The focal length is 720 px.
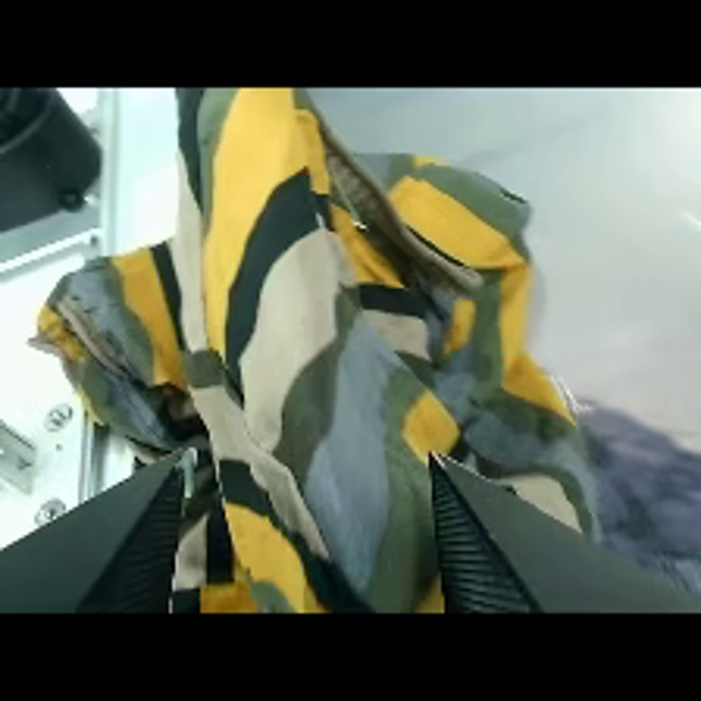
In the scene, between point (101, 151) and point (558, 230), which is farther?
point (101, 151)

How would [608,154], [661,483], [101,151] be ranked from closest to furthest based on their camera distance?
[661,483]
[608,154]
[101,151]

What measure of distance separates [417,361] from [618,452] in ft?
0.36

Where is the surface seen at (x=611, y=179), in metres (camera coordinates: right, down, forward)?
(0.191, -0.129, 0.447)

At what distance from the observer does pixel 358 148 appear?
1.781ft

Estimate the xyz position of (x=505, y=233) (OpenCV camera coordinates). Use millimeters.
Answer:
(114, -88, 407)

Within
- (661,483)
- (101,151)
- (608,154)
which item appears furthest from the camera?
(101,151)

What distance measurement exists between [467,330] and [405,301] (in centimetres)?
4.3

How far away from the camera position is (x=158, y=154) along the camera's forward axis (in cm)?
61.6

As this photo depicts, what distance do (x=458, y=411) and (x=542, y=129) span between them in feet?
0.77

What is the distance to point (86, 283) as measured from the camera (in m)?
0.48

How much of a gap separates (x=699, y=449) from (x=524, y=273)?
0.13m

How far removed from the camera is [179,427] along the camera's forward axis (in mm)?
439

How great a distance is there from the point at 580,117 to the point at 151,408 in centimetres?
34.1

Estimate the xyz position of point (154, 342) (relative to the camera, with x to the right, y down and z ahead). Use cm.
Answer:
(-9.4, -2.8, 45.0)

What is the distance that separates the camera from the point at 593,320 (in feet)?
1.32

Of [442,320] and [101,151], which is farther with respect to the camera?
[101,151]

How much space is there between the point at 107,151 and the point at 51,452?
0.957 ft

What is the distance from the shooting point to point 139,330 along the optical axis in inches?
17.60

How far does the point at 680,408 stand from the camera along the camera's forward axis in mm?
359

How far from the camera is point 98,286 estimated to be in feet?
1.55

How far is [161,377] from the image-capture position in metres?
0.42
